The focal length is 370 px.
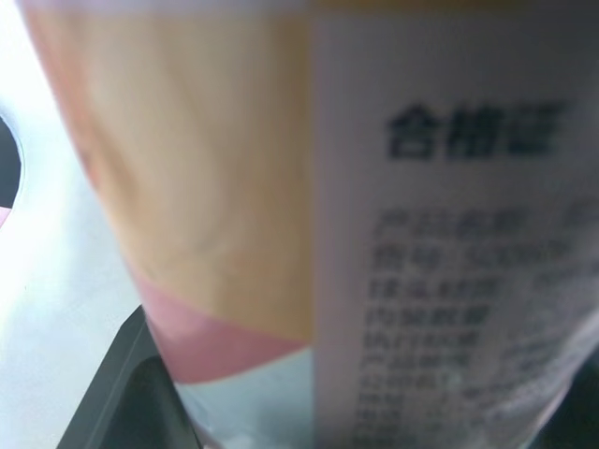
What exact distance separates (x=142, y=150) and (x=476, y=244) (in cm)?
4.8

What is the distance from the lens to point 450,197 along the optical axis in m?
0.046

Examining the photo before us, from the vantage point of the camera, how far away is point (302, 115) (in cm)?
4.5

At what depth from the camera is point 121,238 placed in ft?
0.215

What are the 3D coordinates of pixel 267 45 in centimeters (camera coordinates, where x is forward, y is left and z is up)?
(4.3, 0.4, 2.1)

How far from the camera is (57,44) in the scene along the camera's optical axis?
5.4 cm

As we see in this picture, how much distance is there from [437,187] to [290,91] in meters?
0.022

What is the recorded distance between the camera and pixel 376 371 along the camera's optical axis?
0.057m

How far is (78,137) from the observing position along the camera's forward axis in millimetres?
61

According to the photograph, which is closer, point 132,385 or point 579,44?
point 579,44

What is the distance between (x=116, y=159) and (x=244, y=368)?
0.039 meters

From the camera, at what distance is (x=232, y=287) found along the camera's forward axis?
55 mm

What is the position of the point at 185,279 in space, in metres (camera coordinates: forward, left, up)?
(0.058, 0.018, -0.009)

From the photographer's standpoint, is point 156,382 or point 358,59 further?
point 156,382

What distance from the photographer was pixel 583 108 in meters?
0.043

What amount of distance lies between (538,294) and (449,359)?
0.053ft

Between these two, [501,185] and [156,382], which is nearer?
[501,185]

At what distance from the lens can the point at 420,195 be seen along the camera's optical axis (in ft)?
0.152

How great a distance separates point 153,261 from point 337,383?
0.116 ft

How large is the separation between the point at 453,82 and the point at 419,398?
0.047 m

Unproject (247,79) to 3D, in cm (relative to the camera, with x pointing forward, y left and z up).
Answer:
(4.4, 0.6, 1.7)
